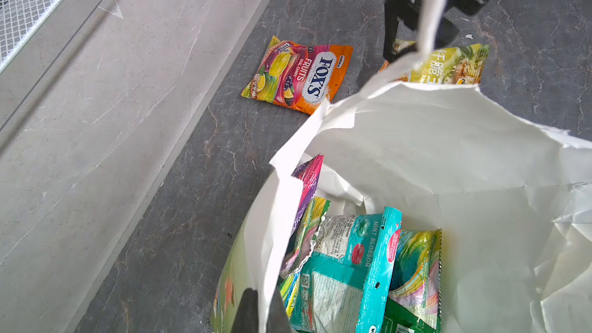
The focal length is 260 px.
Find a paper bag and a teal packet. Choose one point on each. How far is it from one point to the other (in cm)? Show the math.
Paper bag: at (526, 193), depth ≈ 17.3 cm
Teal packet: at (348, 269), depth ≈ 22.3 cm
Offset across the image ≈ 12.2 cm
Depth offset = 22.3 − 17.3 = 5.0 cm
Total distance = √(offset across the image² + depth offset²) = √(12.2² + 5.0²) = 13.2 cm
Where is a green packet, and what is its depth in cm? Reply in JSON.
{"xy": [410, 330], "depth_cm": 20.5}
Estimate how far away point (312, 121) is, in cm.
12.2
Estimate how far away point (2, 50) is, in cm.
21.1
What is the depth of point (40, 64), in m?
0.317
